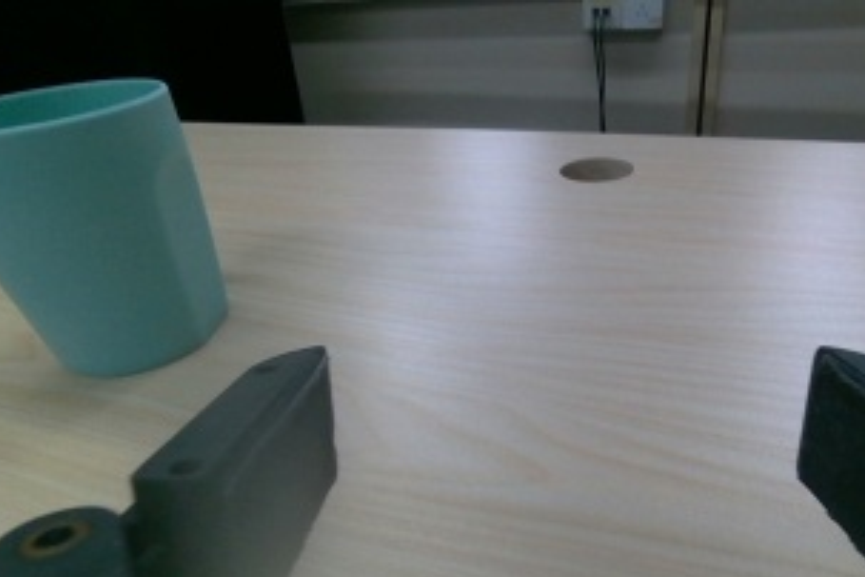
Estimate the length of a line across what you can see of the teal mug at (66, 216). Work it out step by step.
Actual span ≈ 12.3 cm
Edge pixels: (31, 93), (112, 375)
Span in the image = sqrt((112 - 31)^2 + (375 - 93)^2) = 293 px
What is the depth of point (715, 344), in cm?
23.6
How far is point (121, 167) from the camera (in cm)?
21.5
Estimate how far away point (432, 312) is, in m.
0.274
